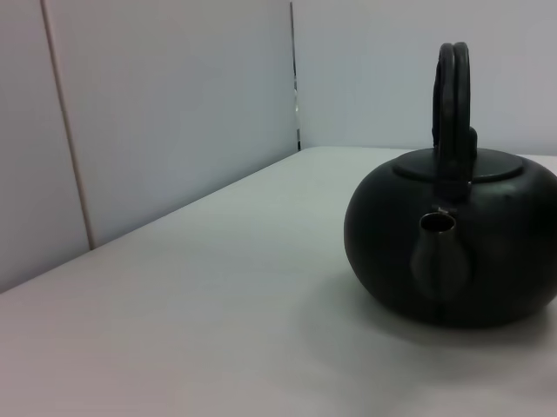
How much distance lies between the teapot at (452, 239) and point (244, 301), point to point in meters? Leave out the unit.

0.170

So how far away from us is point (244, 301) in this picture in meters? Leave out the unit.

0.359

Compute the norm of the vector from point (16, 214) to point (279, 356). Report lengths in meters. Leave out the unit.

0.245

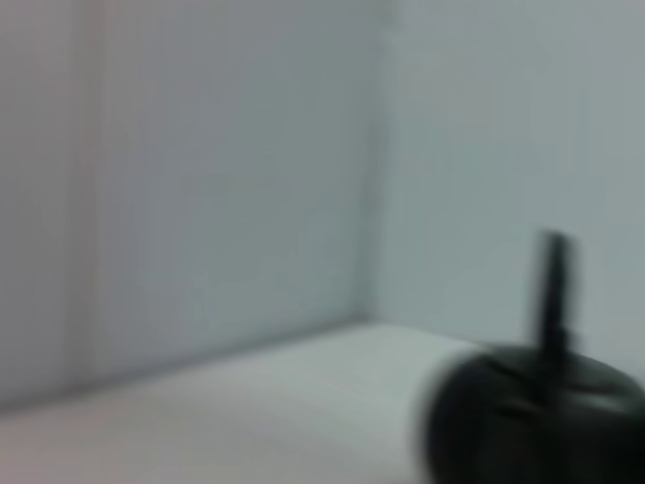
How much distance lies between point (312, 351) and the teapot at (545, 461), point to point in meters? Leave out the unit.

0.387

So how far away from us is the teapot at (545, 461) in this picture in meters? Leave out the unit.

0.403

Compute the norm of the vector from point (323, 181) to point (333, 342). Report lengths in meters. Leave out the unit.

0.155

